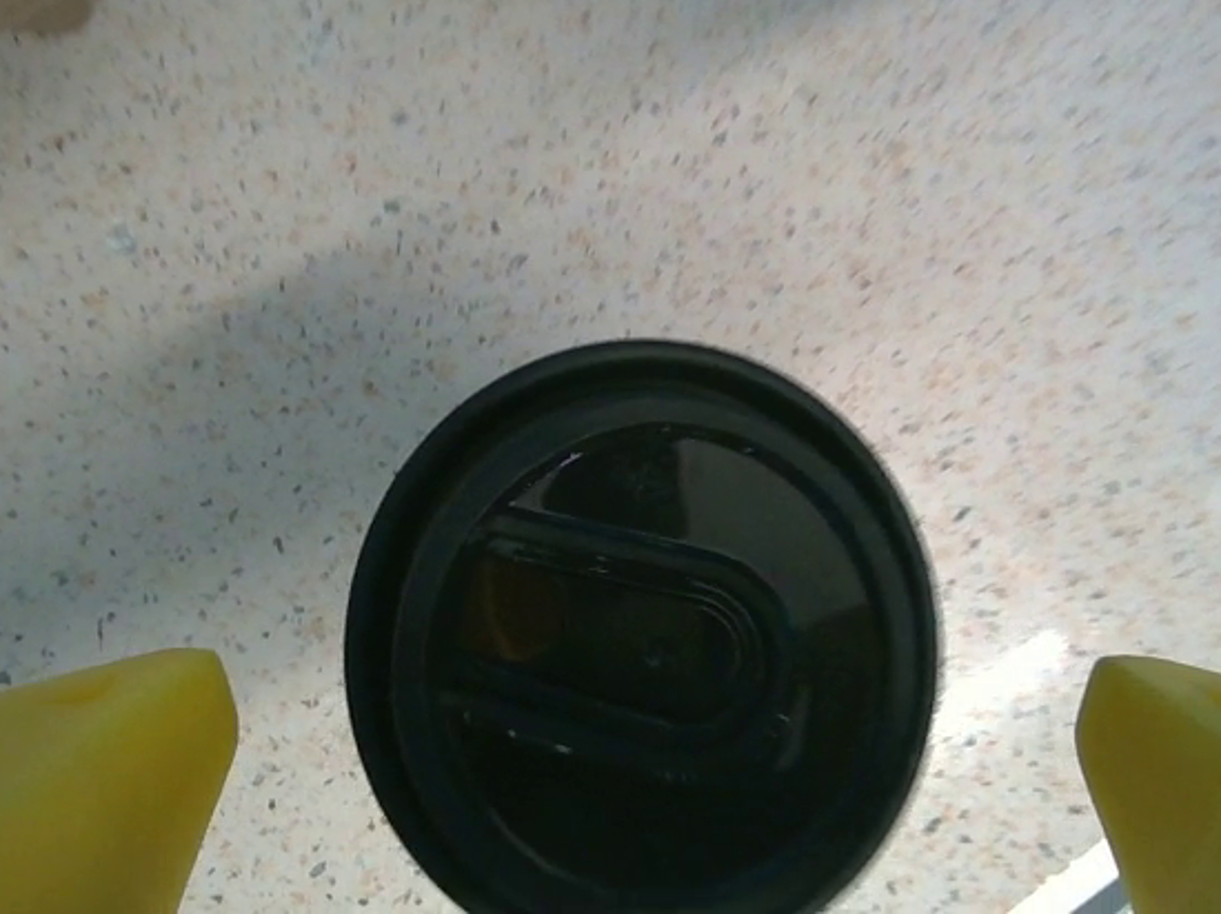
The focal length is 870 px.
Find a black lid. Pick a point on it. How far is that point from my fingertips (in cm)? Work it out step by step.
Where the fingertips would meet: pixel (653, 697), depth ≈ 9.3 cm
Black lid: pixel (644, 624), depth ≈ 12.0 cm
Forward = object depth - fingertip depth = 12.0 - 9.3 = 2.7 cm
Right of the fingertips ≈ -0.1 cm
Down from the fingertips ≈ 0.0 cm
Straight-line distance = √(forward² + right² + down²) = √(2.7² + (-0.1)² + 0.0²) = 2.7 cm
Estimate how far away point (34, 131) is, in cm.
23.5
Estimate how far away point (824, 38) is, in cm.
26.6
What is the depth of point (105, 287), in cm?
23.1
